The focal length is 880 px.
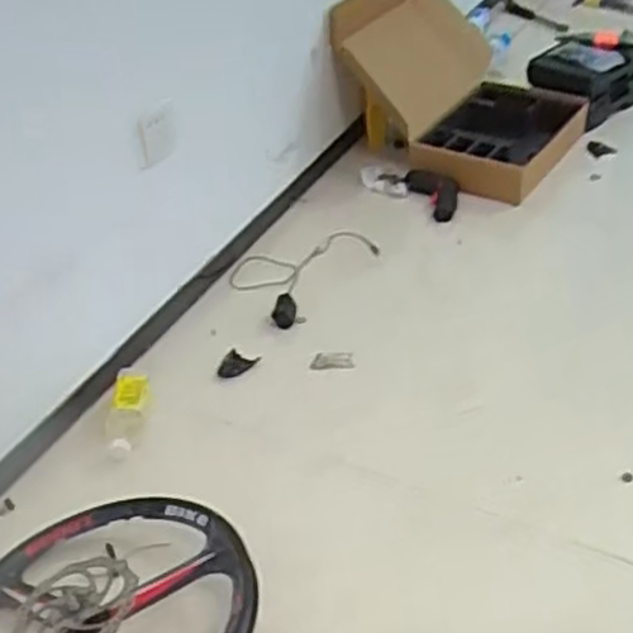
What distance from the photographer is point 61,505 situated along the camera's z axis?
1.281 m

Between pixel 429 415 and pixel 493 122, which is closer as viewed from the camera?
pixel 429 415

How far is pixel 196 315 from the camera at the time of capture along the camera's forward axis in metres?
1.602

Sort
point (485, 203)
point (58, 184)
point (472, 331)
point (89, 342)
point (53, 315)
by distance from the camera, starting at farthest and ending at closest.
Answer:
point (485, 203), point (472, 331), point (89, 342), point (53, 315), point (58, 184)

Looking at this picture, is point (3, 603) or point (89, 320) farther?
point (89, 320)

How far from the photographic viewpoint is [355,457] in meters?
1.337

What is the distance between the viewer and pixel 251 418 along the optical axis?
139.6cm

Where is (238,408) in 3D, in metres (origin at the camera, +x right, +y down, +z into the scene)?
(-0.126, 0.149, 1.418)

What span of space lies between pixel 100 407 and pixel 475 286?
2.442ft

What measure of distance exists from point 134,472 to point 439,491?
0.458 meters

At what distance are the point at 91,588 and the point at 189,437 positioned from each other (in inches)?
14.92

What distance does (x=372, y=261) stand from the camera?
1.743m

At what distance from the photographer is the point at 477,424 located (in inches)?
52.80

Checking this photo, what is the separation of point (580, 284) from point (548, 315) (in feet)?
0.271

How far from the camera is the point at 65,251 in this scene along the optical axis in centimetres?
120.5

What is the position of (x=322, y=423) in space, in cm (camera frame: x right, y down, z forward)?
(0.9, 17.0, 139.7)

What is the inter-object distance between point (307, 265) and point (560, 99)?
0.666 m

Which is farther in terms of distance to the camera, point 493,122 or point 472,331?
point 493,122

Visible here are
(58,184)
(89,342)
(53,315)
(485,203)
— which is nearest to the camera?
(58,184)

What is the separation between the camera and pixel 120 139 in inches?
50.00

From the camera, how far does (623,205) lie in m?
1.878

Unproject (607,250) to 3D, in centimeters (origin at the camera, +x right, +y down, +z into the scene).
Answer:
(54.7, -12.3, 169.3)

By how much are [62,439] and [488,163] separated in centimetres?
104.7
